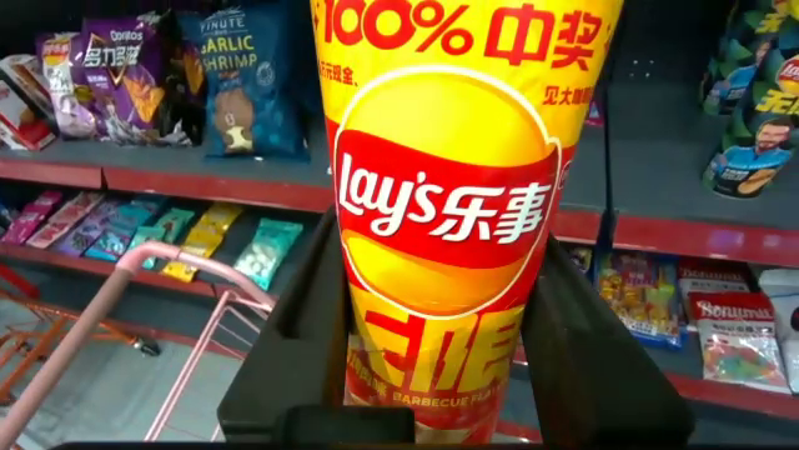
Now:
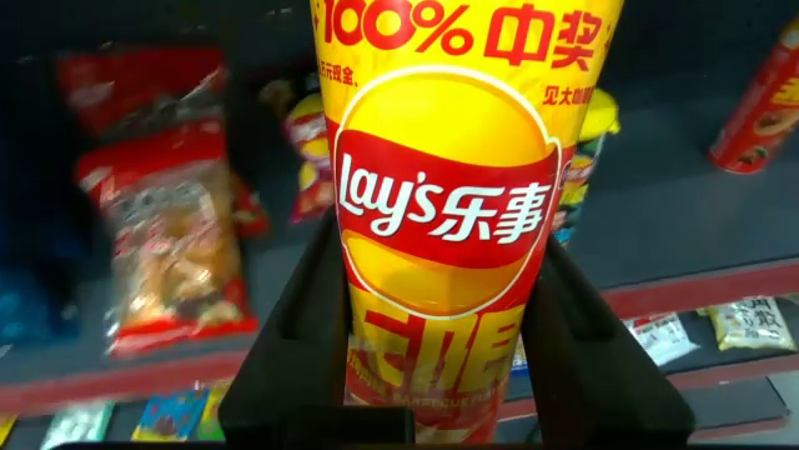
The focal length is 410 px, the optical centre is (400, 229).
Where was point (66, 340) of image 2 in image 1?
[299, 161]
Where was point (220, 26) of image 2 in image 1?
out of view
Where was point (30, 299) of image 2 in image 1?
[287, 121]
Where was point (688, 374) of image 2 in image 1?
out of view
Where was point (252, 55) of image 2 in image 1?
out of view
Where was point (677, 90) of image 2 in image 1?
out of view
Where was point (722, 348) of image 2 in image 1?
out of view
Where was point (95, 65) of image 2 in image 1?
out of view
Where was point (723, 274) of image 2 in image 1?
out of view
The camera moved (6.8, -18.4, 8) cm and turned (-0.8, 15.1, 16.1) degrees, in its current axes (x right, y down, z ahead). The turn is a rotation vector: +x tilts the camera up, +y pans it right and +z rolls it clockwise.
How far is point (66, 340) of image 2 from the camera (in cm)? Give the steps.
In image 1: (299, 161)
Lens distortion: small
Corrected for the turn = (299, 161) rotated by (0.8, -15.1, -16.1) degrees = (156, 198)
Disparity in y = 198 − 340 = -142 px
Pixels from centre = 198 − 229 = -31 px
Depth = (focal length × move down − pixels from centre × move ahead) ÷ disparity = (410 × (-18.4) − (-31) × 8) ÷ (-142) = (-7544 − (-248)) ÷ (-142) = -7296 ÷ (-142) = 51.4 cm
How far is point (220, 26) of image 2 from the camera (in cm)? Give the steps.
In image 1: out of view, so can't triangulate
Depth by eye ≈ 49.1 cm
